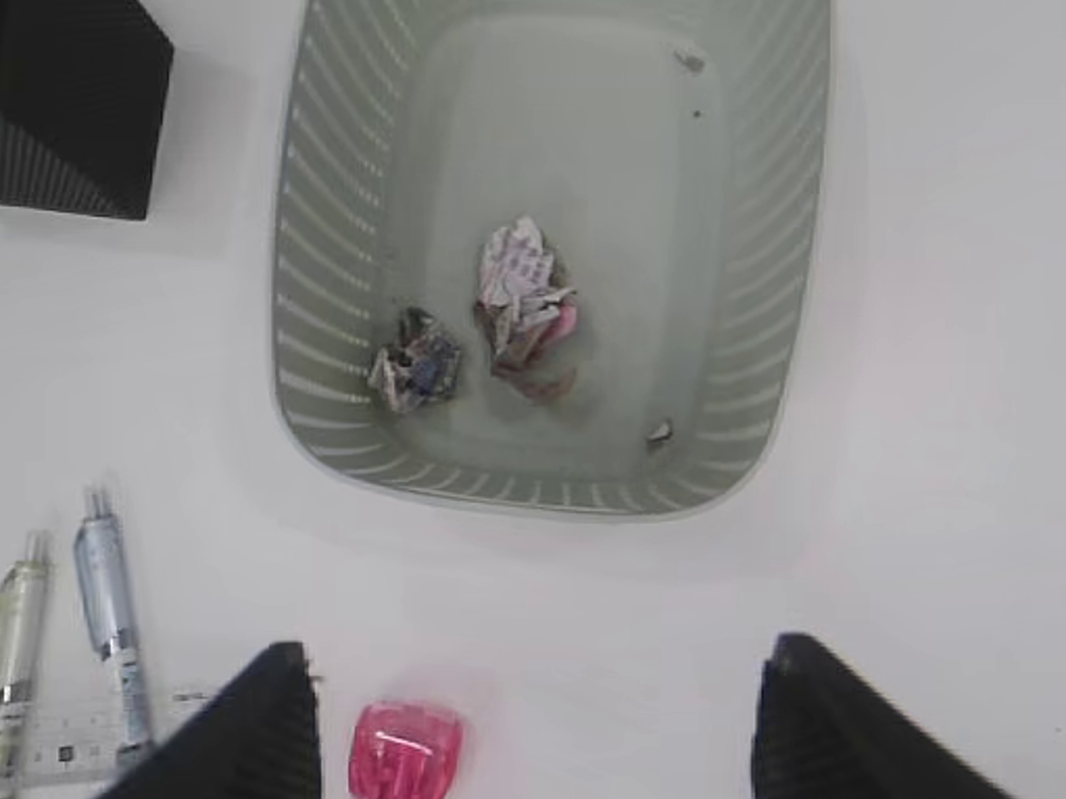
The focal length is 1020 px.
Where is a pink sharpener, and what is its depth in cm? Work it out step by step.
Location: (407, 743)
Opposite edges: (350, 758), (455, 775)
Apparent size = √((455 − 350)² + (775 − 758)²) = 106 px
Actual size ≈ 3.7 cm
Depth = focal length × actual size / apparent size = 1020 × 3.7 / 106 = 35.6 cm
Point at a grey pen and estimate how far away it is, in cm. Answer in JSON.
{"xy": [103, 570], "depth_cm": 37.4}
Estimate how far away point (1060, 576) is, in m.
0.372
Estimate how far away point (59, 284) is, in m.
0.393
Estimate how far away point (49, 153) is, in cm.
32.6
